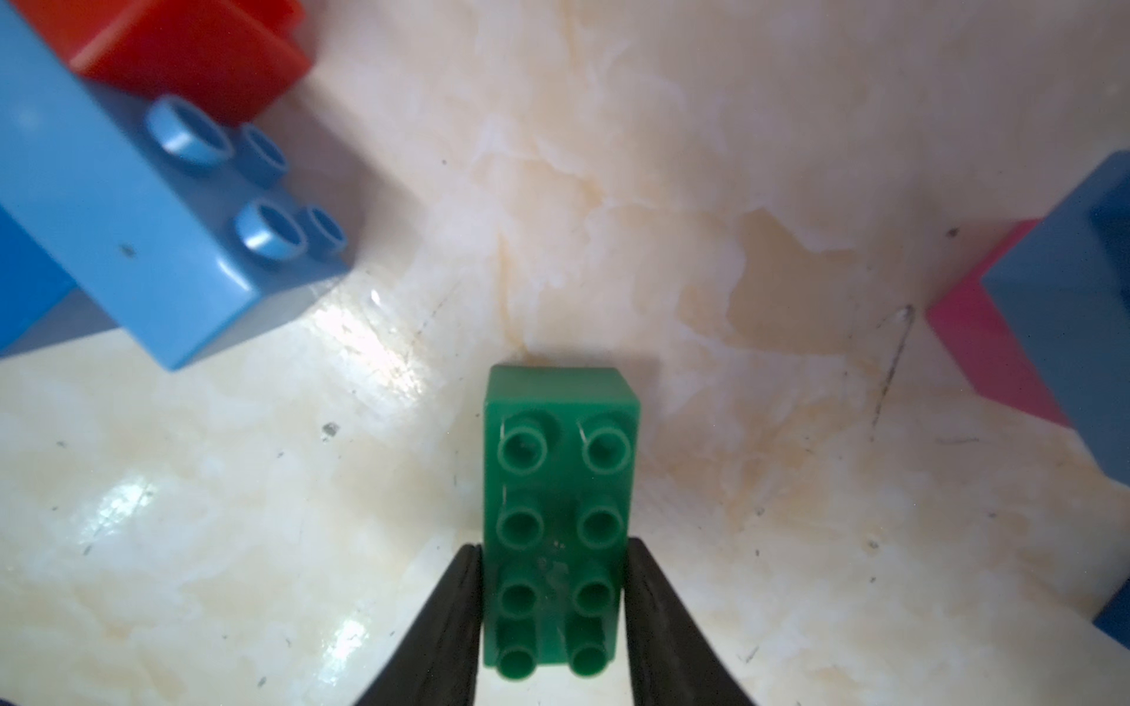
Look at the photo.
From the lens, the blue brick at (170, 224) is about 2.1 inches away.
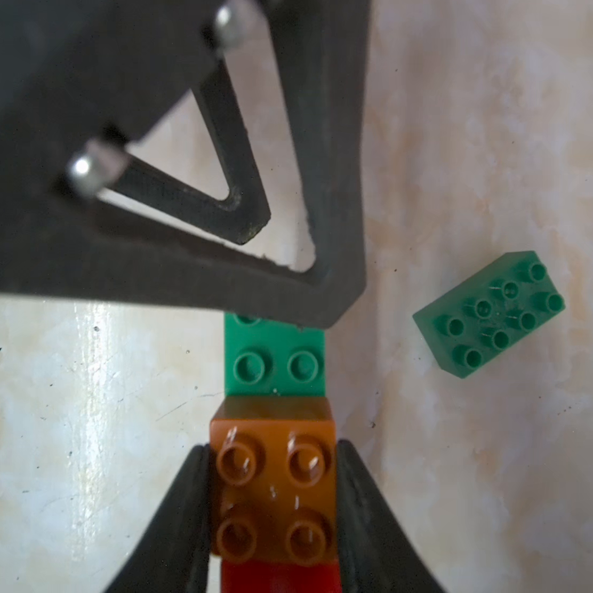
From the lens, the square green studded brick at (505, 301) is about 6.9 inches away.
